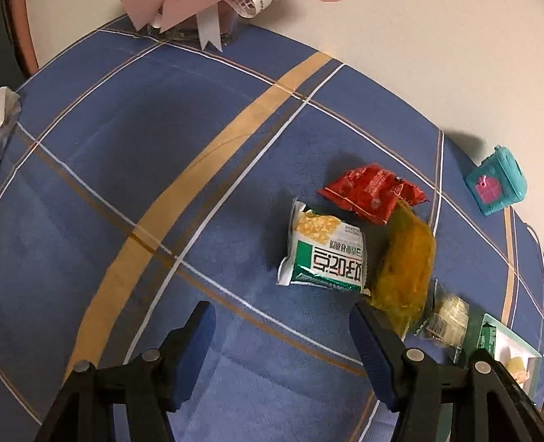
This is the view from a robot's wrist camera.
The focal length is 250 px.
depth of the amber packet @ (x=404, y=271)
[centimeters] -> The camera is 17.3 centimeters from the amber packet @ (x=404, y=271).
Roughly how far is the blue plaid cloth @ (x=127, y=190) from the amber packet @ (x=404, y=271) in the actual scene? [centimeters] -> Just about 23.5 centimeters.
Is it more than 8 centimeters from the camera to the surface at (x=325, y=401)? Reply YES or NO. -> YES
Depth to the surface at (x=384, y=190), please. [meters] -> 0.193 meters or so.
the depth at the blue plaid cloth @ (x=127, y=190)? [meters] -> That's 0.185 meters.
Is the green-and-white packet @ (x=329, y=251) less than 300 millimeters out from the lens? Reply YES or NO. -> YES
